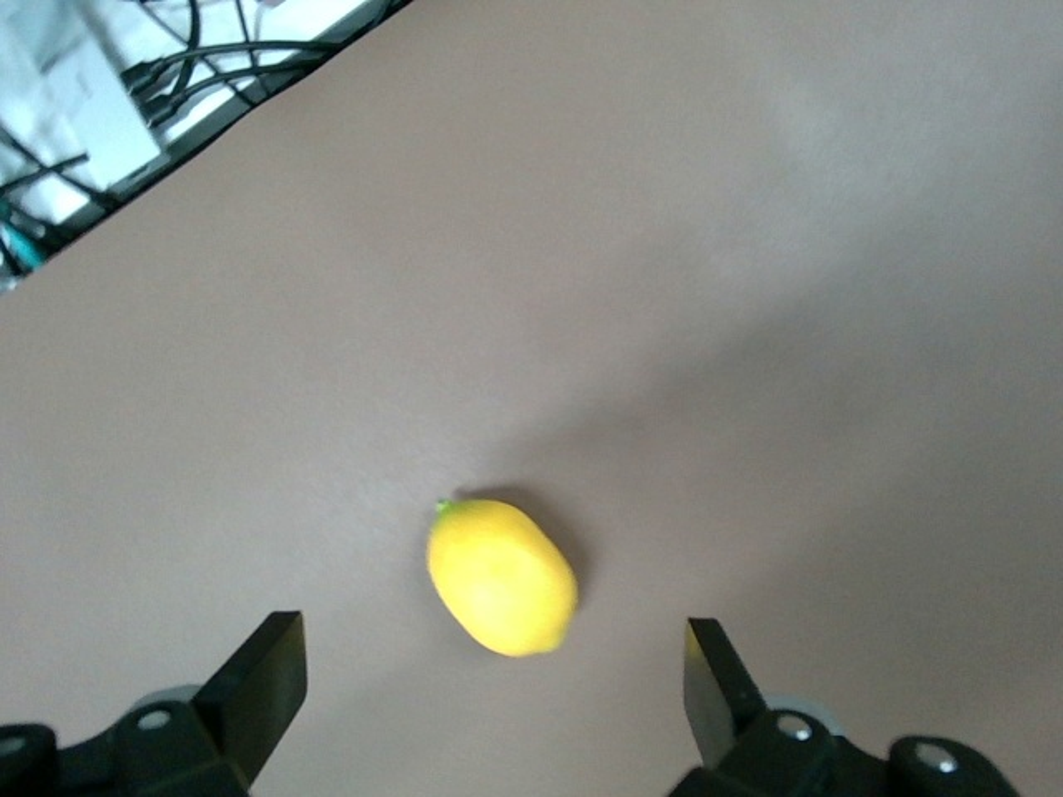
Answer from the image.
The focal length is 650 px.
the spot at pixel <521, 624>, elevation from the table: 52 mm
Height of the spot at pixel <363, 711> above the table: 0 mm
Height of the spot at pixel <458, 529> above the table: 43 mm
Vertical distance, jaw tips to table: 199 mm
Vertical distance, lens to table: 362 mm
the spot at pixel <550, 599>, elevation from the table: 49 mm
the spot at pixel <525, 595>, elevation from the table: 53 mm
